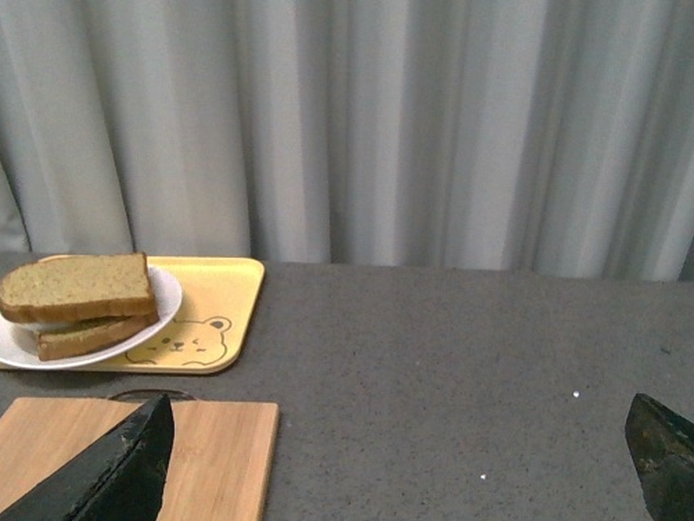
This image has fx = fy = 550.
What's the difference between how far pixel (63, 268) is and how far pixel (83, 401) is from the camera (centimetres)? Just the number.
9.6
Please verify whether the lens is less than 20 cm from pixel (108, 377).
Nope
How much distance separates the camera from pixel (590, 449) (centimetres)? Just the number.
45.5
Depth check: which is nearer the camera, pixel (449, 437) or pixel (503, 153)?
pixel (449, 437)
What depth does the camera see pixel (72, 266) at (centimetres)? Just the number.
58.9
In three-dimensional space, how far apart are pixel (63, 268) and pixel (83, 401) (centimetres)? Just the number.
16.7
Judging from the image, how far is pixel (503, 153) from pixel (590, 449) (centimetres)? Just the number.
35.9
